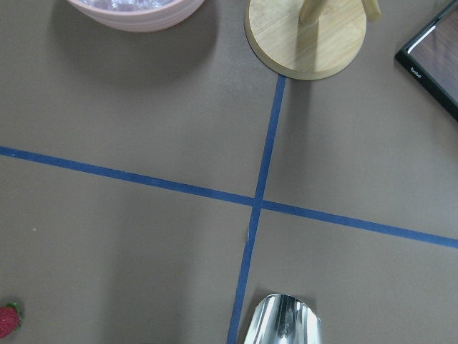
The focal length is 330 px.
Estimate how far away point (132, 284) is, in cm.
36.7
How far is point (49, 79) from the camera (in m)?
0.39
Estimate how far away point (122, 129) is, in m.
0.39
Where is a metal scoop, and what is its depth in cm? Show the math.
Position in the image: (283, 319)
Endpoints: (251, 318), (319, 318)
Span in pixels = 319 - 251 = 68 px
True span ≈ 7.5 cm
Distance = focal length * true span / span in pixels = 330 * 7.5 / 68 = 36.4 cm
